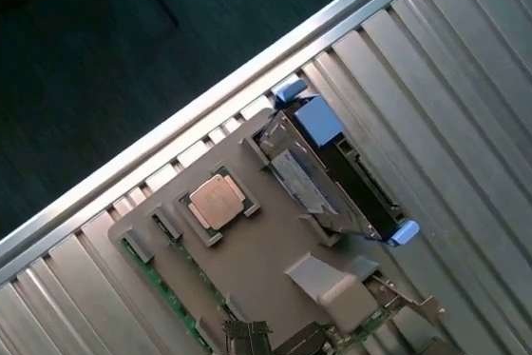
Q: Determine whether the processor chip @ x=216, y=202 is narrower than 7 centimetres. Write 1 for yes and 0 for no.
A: 1
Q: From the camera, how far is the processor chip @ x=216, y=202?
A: 0.359 metres
